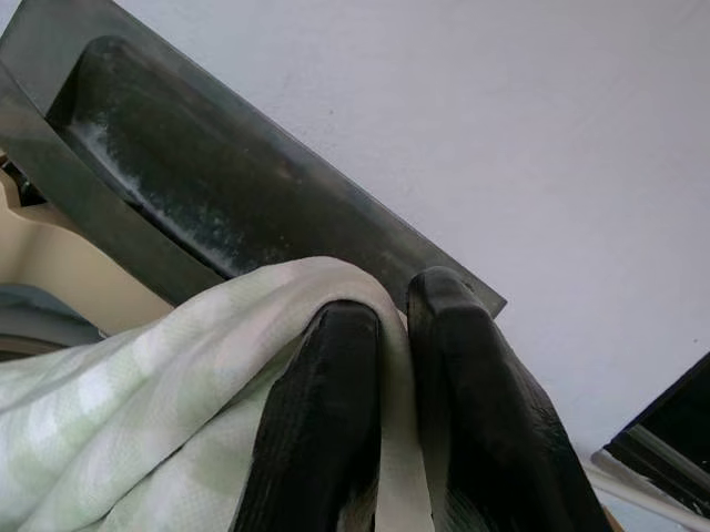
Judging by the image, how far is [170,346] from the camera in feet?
0.358

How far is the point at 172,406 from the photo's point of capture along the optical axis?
0.286 ft

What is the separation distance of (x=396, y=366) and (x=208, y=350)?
3.7 cm

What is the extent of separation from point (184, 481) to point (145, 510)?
1.1 cm

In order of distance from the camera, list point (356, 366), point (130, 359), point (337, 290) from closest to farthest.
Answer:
point (356, 366) → point (337, 290) → point (130, 359)

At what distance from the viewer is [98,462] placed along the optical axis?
96 millimetres

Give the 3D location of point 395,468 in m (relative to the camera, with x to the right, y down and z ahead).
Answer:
(0.007, 0.038, 0.082)

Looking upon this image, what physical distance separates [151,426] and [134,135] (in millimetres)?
345

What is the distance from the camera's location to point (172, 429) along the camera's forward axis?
8.7cm

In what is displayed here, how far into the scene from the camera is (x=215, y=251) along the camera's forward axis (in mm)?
382

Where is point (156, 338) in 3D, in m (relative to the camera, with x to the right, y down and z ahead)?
(-0.050, 0.019, 0.112)

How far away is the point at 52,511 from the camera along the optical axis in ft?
0.343

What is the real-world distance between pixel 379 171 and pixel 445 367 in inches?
17.03

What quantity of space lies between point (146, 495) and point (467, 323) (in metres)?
0.069

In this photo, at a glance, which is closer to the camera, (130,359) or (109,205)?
(130,359)

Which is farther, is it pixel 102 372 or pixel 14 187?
pixel 14 187

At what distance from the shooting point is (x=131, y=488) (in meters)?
0.092

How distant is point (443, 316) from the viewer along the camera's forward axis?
0.241ft

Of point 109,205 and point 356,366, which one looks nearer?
point 356,366

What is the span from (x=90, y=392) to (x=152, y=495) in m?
0.042

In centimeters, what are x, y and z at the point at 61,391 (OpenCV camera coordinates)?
(-7.8, 3.5, 11.8)

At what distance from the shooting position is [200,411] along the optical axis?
0.281 ft

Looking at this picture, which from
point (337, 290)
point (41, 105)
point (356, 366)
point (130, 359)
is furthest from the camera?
point (41, 105)
